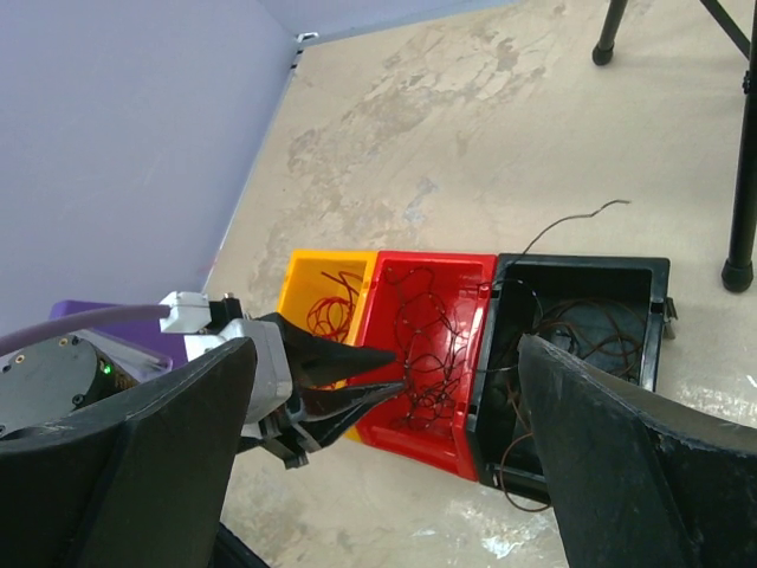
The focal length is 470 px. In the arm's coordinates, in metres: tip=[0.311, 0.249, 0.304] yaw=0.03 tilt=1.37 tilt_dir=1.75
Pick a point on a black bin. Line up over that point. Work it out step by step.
Black bin: at (595, 301)
Going straight down, the gripper lands at: (595, 442)
Offset right in the picture ≈ 0.022 m
Offset up in the picture ≈ 0.110 m
Picture right, in the arm's axes = (cos(yaw), sin(yaw)) = (cos(0.03), sin(0.03)) = (1.000, 0.030)
Picture up, in the arm's axes = (-sin(yaw), cos(yaw)) = (-0.030, 1.000)
Move = offset right × picture right + offset up × picture up = 0.022 × (1.000, 0.030) + 0.110 × (-0.030, 1.000) = (0.019, 0.111) m
New position = tip + move = (0.311, 0.249) + (0.019, 0.111) = (0.330, 0.360) m
Length of the move = √(0.019² + 0.111²) = 0.113 m
Already lined up (within 0.02 m)? 0.113 ≥ 0.02, so no
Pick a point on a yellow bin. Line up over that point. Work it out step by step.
Yellow bin: at (316, 271)
Going straight down, the gripper lands at: (595, 442)
Offset right in the picture ≈ -0.243 m
Offset up in the picture ≈ 0.192 m
Picture right, in the arm's axes = (cos(yaw), sin(yaw)) = (cos(0.03), sin(0.03)) = (1.000, 0.030)
Picture up, in the arm's axes = (-sin(yaw), cos(yaw)) = (-0.030, 1.000)
Move = offset right × picture right + offset up × picture up = -0.243 × (1.000, 0.030) + 0.192 × (-0.030, 1.000) = (-0.249, 0.185) m
New position = tip + move = (0.311, 0.249) + (-0.249, 0.185) = (0.062, 0.434) m
Length of the move = √((-0.249)² + 0.185²) = 0.310 m
Already lined up (within 0.02 m)? 0.310 ≥ 0.02, so no
